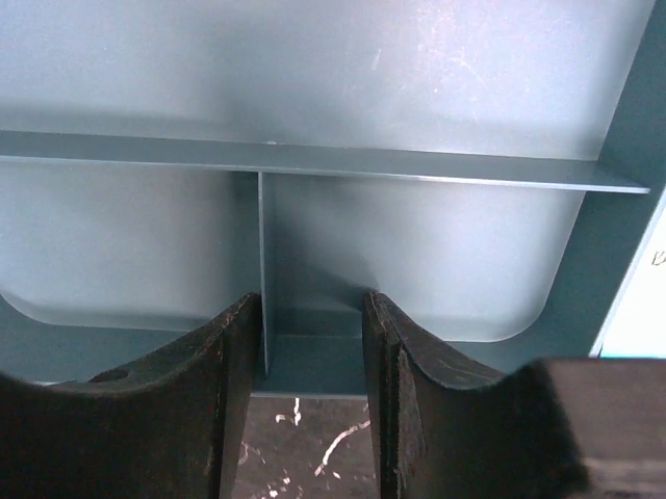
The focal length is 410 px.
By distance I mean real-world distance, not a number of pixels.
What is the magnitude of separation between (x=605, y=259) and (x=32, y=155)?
0.553 feet

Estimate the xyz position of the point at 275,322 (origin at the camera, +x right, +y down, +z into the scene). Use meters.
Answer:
(-0.022, 0.026, 0.153)

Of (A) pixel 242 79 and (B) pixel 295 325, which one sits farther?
(B) pixel 295 325

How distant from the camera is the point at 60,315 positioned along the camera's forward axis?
155mm

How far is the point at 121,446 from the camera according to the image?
5.3 centimetres

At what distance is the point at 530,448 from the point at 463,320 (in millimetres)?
123

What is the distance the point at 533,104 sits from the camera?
120 mm

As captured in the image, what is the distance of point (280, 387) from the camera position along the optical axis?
0.14 metres

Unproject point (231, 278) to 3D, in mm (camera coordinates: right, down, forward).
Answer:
(-37, 9, 147)

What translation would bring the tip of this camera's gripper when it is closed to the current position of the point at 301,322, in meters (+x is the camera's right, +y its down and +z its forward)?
(-0.004, 0.010, 0.008)

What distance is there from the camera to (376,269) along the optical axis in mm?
147

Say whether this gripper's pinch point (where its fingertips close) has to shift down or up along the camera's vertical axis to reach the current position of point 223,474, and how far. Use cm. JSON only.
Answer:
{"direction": "down", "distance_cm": 3.4}

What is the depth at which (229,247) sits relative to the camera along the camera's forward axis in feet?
0.46

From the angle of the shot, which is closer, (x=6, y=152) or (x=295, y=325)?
(x=6, y=152)

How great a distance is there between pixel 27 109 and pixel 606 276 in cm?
18.1

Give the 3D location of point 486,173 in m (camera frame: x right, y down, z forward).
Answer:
(0.043, -0.023, 0.115)

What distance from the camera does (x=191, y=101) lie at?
0.12 meters

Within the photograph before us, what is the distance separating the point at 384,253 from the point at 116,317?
105 mm

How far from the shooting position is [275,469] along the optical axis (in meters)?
0.20

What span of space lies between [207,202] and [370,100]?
61mm

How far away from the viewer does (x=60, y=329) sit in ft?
0.51

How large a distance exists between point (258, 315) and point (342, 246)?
0.04 m

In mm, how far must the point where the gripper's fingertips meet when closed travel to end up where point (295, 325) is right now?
16

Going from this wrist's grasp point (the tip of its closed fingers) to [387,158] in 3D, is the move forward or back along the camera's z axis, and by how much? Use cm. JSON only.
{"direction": "back", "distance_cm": 2.9}

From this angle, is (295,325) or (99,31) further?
(295,325)
